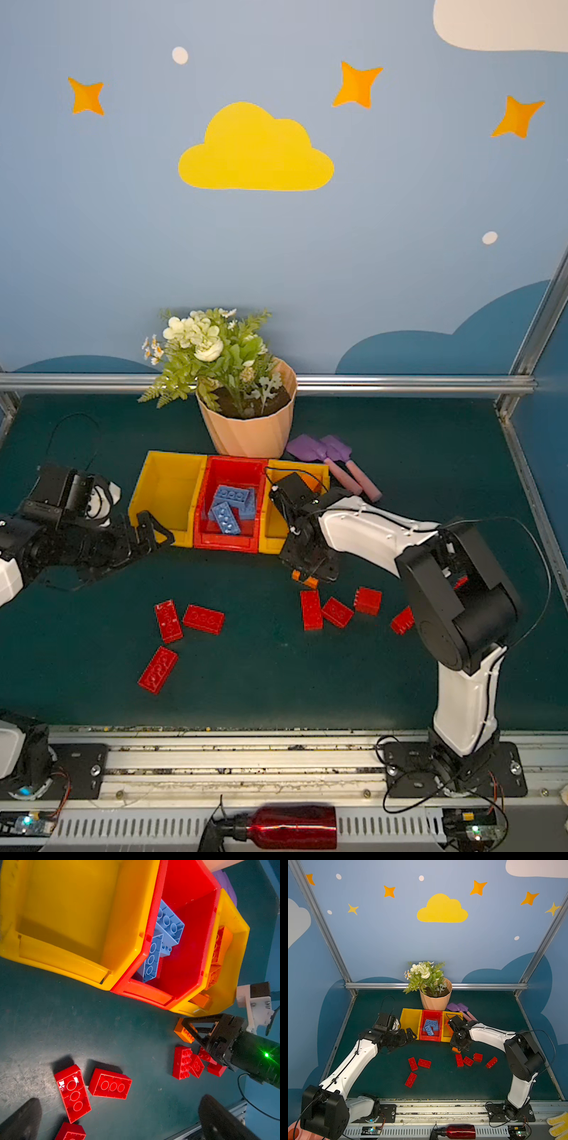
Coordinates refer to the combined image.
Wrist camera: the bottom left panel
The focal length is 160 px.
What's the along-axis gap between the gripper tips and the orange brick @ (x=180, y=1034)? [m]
Around 0.213 m
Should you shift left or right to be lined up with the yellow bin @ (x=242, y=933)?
Right
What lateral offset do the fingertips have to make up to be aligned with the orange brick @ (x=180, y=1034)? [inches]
Right by 5.3 in
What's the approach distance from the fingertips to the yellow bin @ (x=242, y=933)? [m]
Around 0.259 m
